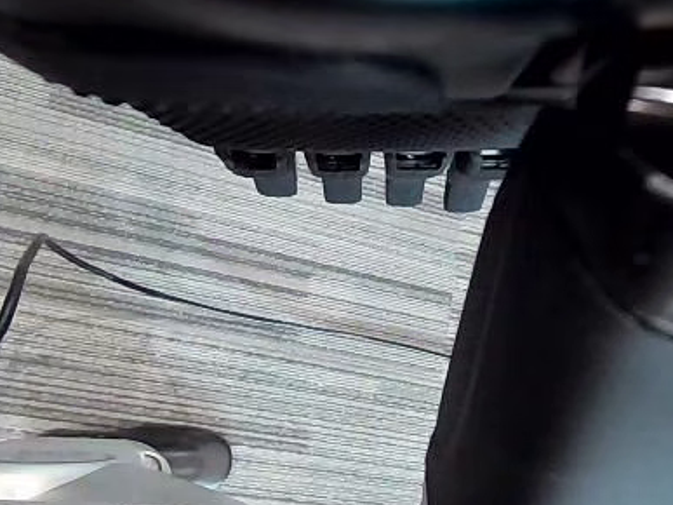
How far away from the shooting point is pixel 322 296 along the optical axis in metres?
0.606

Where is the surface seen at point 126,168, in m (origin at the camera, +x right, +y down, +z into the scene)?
(-0.223, -0.088, 0.572)

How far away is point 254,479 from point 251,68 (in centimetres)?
58.9

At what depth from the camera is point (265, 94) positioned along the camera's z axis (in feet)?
0.205

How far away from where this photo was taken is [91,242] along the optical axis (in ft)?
1.814

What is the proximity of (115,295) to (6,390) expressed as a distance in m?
0.130

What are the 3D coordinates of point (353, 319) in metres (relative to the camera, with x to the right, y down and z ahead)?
(0.021, 0.082, 0.617)

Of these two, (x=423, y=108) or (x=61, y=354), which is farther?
(x=61, y=354)

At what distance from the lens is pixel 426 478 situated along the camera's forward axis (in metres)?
0.076

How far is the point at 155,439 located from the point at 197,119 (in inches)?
20.71

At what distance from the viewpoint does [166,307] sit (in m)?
0.559

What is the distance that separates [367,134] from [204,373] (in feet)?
1.741

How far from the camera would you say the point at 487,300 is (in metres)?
0.059

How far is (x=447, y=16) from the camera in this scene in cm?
5.2

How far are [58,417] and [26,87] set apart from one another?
338 mm

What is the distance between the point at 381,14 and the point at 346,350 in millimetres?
583

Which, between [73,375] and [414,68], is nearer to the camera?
[414,68]

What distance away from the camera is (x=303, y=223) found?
0.607m

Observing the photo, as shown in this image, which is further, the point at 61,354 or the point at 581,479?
the point at 61,354

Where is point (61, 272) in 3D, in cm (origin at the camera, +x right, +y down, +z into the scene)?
(-27.5, 2.1, 54.4)

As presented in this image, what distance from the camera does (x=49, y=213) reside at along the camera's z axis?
55.0 centimetres
